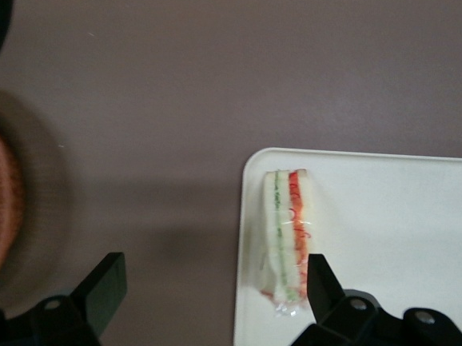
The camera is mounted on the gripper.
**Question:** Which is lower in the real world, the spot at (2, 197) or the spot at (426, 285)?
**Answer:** spot at (426, 285)

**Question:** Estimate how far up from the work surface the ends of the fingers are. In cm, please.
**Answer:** 20.4

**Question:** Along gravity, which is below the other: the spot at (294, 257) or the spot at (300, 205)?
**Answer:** spot at (300, 205)

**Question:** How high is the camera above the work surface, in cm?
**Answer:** 36.5

